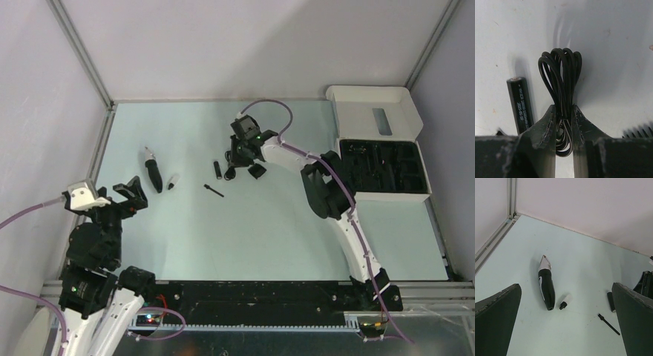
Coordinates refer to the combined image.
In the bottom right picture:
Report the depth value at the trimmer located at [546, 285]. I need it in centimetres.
45.8 centimetres
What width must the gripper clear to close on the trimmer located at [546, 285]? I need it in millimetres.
39 millimetres
